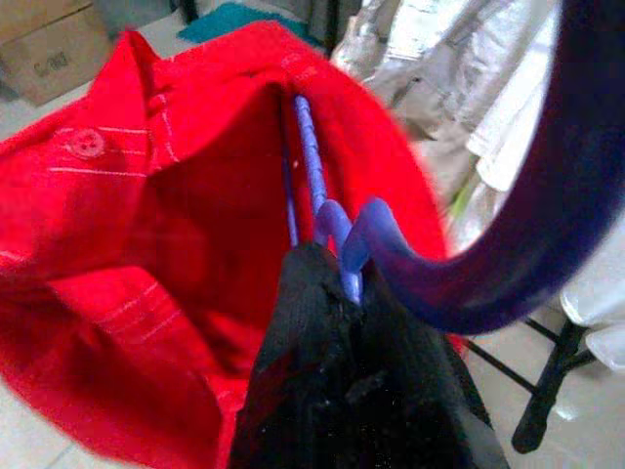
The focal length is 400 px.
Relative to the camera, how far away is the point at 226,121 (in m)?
0.155

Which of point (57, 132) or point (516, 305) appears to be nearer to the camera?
point (516, 305)

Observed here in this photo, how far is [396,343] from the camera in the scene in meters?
0.064

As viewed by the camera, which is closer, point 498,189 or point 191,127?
point 191,127

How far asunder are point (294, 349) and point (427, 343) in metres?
0.022

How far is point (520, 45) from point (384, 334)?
1.338 feet

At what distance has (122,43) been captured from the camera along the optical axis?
0.154 meters

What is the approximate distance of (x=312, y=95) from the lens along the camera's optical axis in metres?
0.150

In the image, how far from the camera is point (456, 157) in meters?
0.518

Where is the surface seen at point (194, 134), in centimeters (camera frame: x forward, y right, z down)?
(15.3, -4.6, -3.8)

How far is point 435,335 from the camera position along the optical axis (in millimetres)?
65

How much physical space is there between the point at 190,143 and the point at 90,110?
36mm

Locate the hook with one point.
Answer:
(548, 224)

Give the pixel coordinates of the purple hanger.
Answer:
[322, 210]

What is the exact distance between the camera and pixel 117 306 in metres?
0.147

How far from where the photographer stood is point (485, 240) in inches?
2.40

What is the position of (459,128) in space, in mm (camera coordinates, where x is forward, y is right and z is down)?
(475, 177, -124)
